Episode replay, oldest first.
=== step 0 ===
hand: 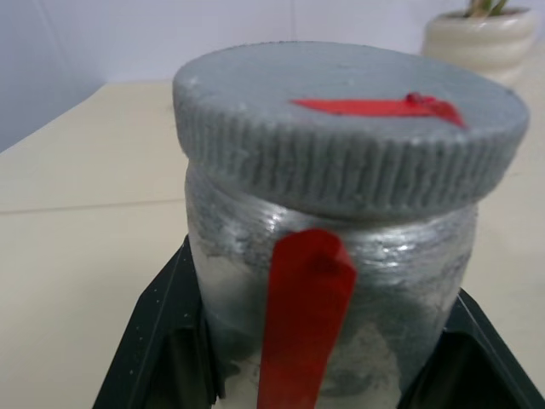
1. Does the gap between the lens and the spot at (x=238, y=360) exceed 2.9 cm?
yes
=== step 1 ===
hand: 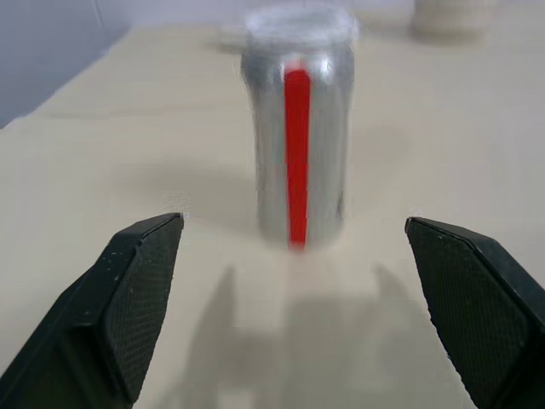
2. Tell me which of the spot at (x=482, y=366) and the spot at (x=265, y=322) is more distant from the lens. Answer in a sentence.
I'd go with the spot at (x=265, y=322).
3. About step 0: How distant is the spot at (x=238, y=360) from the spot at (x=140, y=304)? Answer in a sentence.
The distance is about 2.1 cm.
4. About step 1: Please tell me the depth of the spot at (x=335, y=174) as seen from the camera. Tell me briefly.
16.3 cm.
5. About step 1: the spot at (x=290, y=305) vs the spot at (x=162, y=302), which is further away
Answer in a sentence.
The spot at (x=290, y=305) is the farther one.
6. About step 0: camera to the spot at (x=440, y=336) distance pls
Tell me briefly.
Looks like 6.1 cm.
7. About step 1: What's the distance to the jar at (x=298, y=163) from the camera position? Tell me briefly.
Approximately 15.2 cm.
